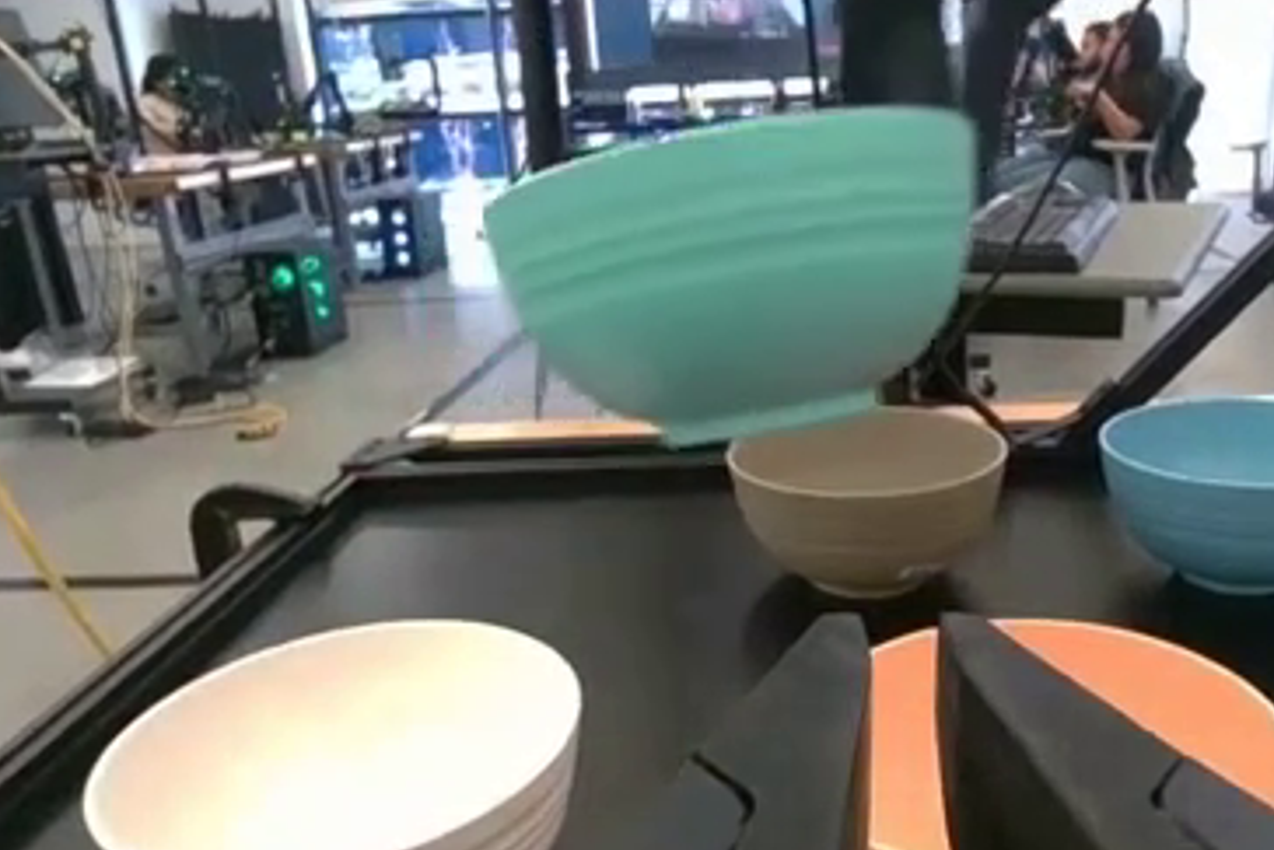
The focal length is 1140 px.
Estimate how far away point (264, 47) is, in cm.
447.7
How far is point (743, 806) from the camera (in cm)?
6.8
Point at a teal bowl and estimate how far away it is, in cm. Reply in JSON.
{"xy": [736, 264], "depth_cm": 28.8}
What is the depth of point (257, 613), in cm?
61.4
